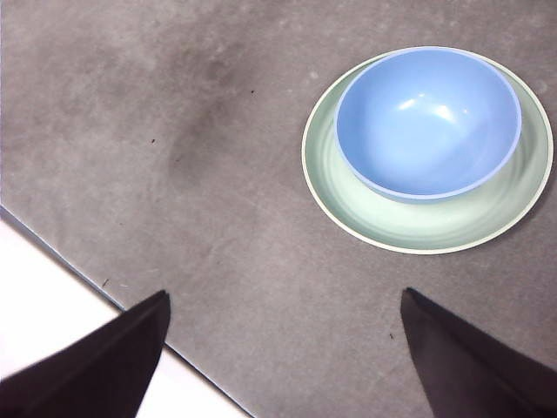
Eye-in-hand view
the surface at 4,340 range from camera - 38 cm
depth order the surface at 517,198 vs the surface at 176,109 - farther - the surface at 176,109
camera range to the surface at 248,70 - 44 cm
sensor-to-surface at 280,354 distance - 32 cm
